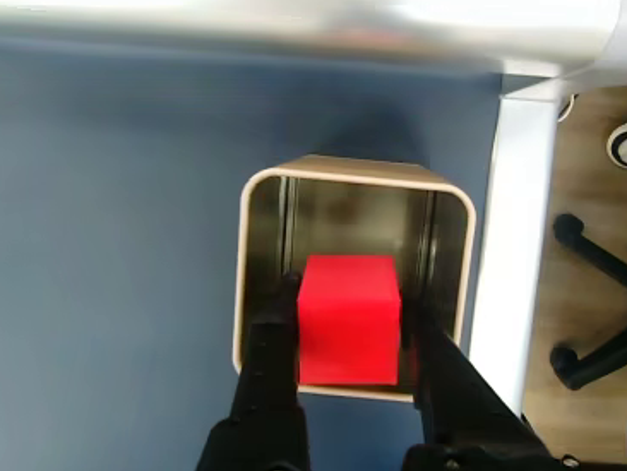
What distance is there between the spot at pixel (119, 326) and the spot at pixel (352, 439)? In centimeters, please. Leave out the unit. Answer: 14.9
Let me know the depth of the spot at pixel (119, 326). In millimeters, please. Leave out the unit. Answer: 264
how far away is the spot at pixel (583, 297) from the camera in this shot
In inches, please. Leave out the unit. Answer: 35.3
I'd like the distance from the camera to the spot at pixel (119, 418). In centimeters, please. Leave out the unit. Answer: 27.1
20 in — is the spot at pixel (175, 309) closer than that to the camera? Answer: yes
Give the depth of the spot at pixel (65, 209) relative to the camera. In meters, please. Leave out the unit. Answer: 0.258
